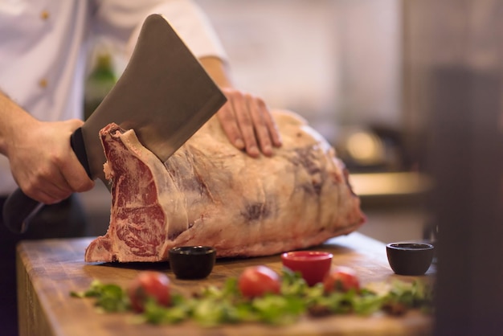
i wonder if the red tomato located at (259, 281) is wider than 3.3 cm yes
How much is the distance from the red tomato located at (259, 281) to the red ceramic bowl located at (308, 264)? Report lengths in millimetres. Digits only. 153
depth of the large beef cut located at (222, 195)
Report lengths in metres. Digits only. 1.700
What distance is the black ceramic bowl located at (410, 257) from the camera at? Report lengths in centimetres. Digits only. 155.5
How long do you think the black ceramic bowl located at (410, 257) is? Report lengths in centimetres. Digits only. 6.6
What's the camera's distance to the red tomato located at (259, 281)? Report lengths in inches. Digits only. 51.6
